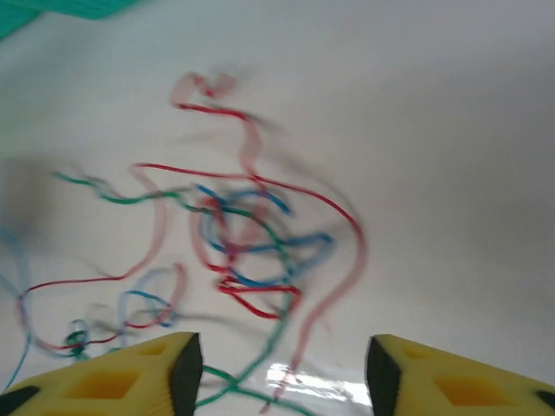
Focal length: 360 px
**Question:** Is the teal basket at <7, 16> leftwards compared to the claw?
**Answer:** Yes.

**Question:** What vertical jog, in the gripper's own frame, puts the fingertips in line with the teal basket at <7, 16> in inches? Positive means up.
**Answer:** 3.6

**Question:** Would the hand remain short of the teal basket at <7, 16> following a 5 inches forward move along its axis?
**Answer:** Yes.

